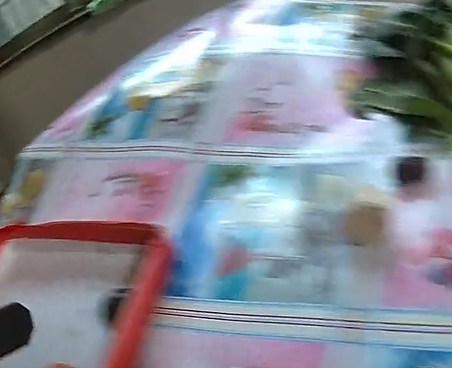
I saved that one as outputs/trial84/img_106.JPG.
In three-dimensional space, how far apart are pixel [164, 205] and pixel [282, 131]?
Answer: 108 mm
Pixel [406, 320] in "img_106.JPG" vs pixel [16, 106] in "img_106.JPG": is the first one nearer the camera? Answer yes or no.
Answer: yes
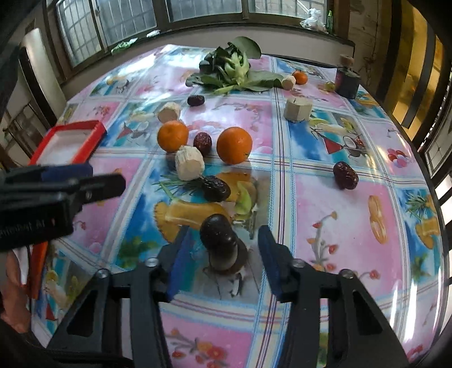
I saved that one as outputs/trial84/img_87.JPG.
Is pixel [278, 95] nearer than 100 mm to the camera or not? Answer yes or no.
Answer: no
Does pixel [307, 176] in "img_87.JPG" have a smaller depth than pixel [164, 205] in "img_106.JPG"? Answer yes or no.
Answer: yes
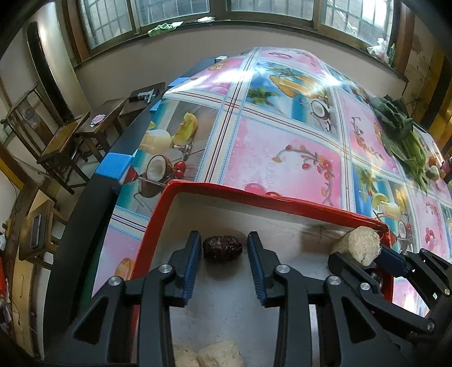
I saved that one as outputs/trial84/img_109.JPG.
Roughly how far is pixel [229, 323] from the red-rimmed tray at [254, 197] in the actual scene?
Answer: 88 mm
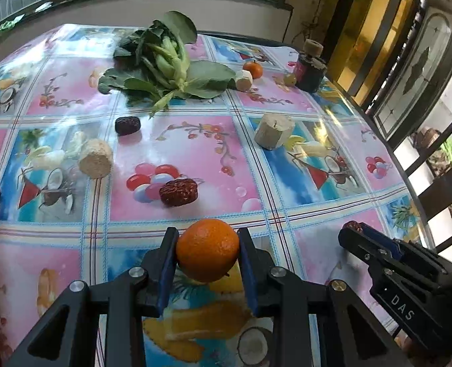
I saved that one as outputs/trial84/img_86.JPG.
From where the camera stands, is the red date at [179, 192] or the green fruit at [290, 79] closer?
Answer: the red date
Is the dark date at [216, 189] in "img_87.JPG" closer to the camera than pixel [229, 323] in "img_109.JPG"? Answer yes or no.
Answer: no
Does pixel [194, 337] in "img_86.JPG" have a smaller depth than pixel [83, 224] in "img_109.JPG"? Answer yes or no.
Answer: yes
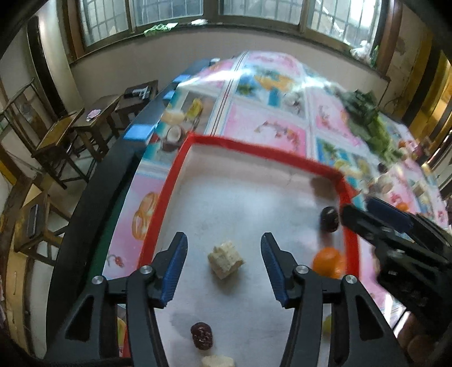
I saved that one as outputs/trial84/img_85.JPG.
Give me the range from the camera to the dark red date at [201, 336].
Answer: 97 mm
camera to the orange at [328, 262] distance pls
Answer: 121 mm
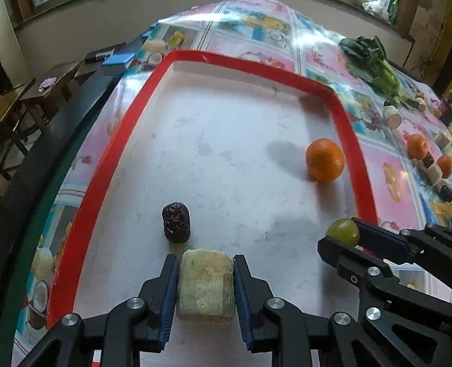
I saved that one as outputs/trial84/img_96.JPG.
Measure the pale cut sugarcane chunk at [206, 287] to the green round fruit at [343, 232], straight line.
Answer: 90 mm
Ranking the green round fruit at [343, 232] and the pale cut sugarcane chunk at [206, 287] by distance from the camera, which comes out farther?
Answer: the green round fruit
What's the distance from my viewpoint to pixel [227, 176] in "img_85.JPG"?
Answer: 187 mm
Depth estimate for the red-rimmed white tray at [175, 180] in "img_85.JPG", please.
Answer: 161 mm
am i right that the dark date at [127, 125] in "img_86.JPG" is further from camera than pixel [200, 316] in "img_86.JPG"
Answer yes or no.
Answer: yes
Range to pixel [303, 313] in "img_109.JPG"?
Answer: 47 mm
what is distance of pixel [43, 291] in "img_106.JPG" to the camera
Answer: 285 mm
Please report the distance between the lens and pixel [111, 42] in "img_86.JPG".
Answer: 252 mm
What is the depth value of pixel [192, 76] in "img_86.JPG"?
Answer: 254 mm
